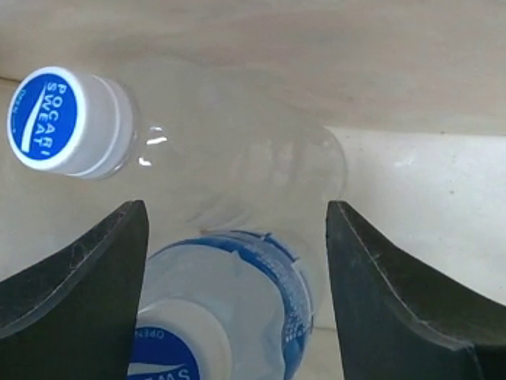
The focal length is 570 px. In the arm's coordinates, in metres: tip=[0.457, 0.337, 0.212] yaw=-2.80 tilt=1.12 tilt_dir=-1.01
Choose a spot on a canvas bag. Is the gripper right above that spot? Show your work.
Canvas bag: pixel (454, 12)
Going straight down, the gripper lands at: (385, 233)
Offset right in the image: about 0.056 m
Offset up in the image: about 0.057 m
Image right, in the arm's axes = (cos(yaw), sin(yaw)) = (cos(-2.80), sin(-2.80)) = (-0.942, -0.335)
Image up, in the arm's axes = (-sin(yaw), cos(yaw)) = (0.335, -0.942)
Move = offset right * image right + offset up * image up = 0.056 * (-0.942, -0.335) + 0.057 * (0.335, -0.942) = (-0.034, -0.072) m
Goal = tip + move = (0.457, 0.337) + (-0.034, -0.072) = (0.423, 0.265) m
Distance to move = sqrt((-0.034)^2 + (-0.072)^2) = 0.080 m
Lined up (within 0.02 m)? 0.080 >= 0.02, so no
